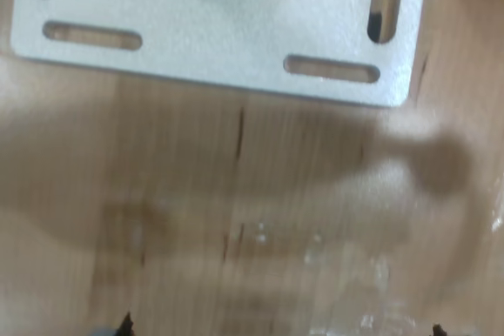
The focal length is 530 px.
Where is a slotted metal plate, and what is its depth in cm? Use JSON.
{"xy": [226, 43], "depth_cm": 16.1}
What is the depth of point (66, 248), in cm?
17.3
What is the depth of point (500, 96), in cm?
17.5
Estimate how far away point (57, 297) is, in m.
0.176
